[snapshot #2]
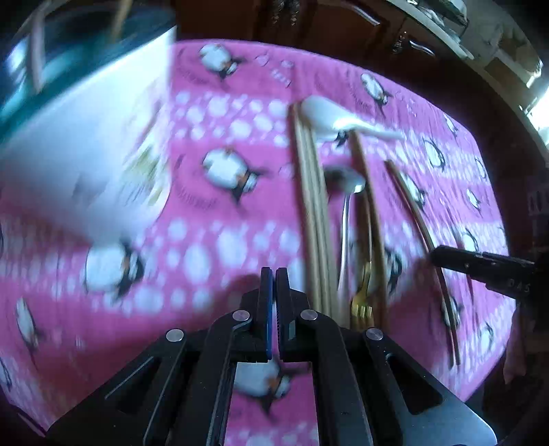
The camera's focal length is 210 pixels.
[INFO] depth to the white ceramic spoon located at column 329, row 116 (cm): 18.9
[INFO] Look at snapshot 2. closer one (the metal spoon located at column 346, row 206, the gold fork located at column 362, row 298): gold fork
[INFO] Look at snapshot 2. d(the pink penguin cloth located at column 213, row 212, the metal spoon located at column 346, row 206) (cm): 10.3
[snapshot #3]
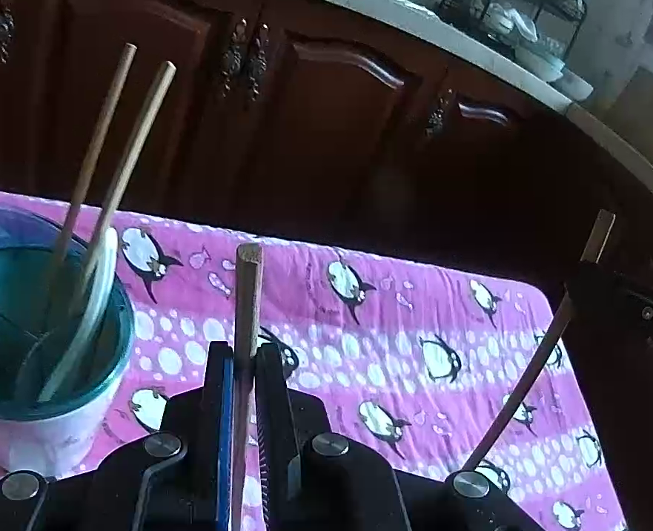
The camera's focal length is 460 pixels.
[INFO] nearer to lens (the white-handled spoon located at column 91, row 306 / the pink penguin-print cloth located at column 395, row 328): white-handled spoon
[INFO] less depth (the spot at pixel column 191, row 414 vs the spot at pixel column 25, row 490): spot at pixel column 25, row 490
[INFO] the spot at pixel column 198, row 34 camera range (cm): 66.6
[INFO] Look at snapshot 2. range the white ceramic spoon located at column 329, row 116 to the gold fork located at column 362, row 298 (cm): 17.1
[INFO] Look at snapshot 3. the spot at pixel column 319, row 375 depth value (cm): 39.8
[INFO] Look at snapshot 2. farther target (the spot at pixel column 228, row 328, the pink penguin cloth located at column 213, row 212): pink penguin cloth located at column 213, row 212
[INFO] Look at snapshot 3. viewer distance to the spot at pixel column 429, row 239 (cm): 117.8
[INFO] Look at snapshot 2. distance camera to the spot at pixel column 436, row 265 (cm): 15.3
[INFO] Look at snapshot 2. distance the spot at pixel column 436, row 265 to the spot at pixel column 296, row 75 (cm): 24.3
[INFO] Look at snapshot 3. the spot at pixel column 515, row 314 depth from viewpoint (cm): 55.2
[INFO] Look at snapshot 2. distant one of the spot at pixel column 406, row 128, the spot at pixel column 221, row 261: spot at pixel column 406, row 128
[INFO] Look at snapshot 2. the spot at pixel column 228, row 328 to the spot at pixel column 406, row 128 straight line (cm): 30.7
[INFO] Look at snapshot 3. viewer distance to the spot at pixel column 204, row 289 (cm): 38.3
